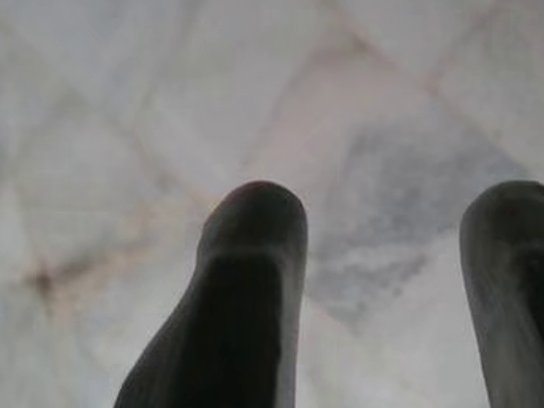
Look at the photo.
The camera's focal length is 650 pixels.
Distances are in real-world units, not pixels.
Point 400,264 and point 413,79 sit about 178 millimeters from each other.
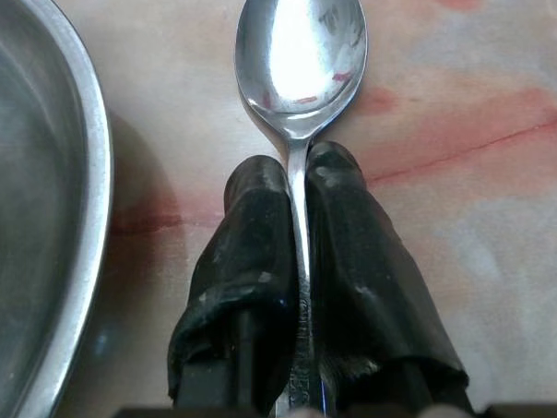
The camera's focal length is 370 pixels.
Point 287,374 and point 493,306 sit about 55 millimeters from each other.
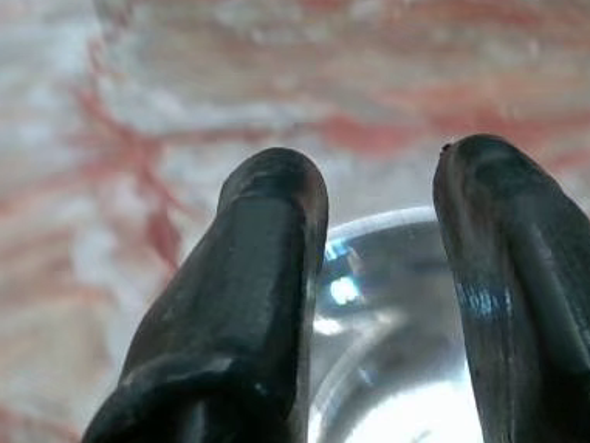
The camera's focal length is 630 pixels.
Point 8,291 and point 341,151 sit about 168 millimeters from each other.
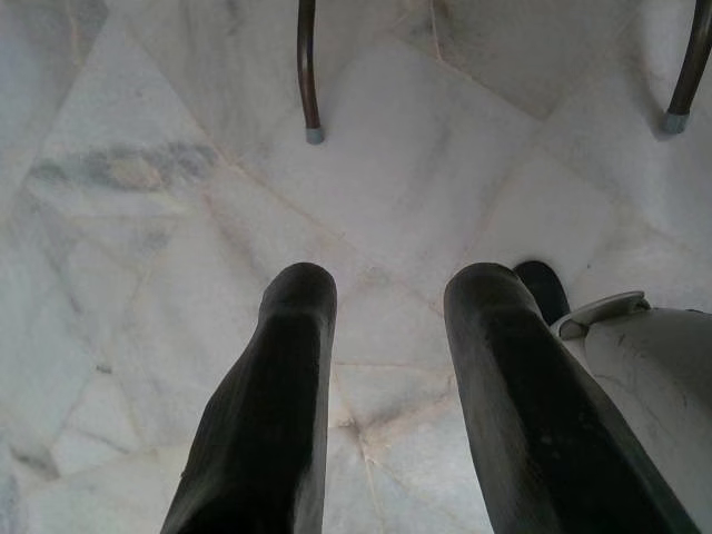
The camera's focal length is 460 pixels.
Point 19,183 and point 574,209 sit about 877 millimeters from each other.
